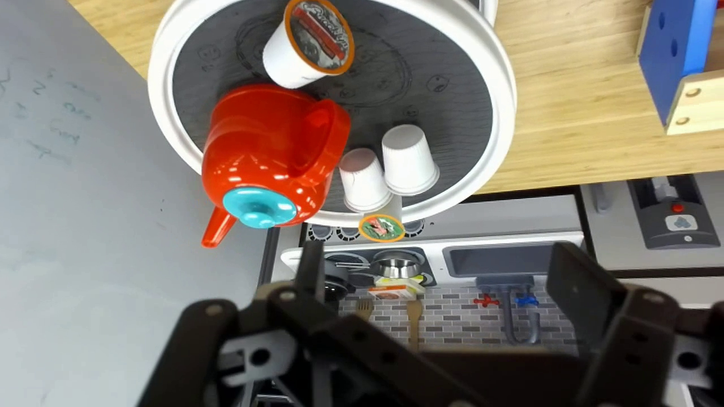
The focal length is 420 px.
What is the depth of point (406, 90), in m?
0.31
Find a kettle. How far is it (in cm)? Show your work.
Pixel: (266, 152)
Opposite edges: (203, 158), (329, 185)
Span in pixels = √((329 − 203)² + (185 − 158)²) = 129 px
True span ≈ 9.6 cm
Distance from the camera = focal length × true span ÷ span in pixels = 420 × 9.6 ÷ 129 = 31.3 cm
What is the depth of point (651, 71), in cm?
43.0
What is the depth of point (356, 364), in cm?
8.4
